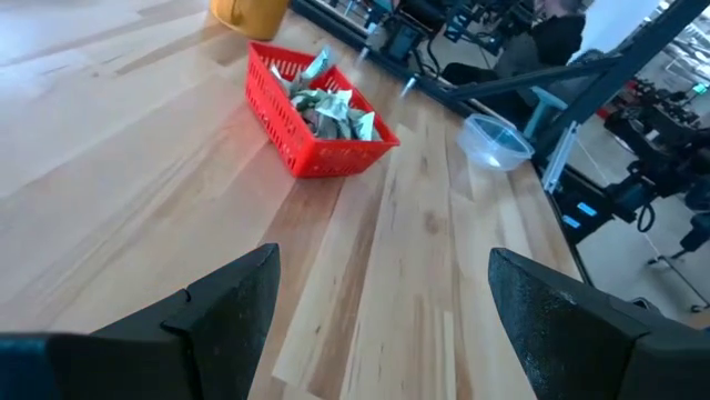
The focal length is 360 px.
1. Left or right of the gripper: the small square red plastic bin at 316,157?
Pretty sure it's left.
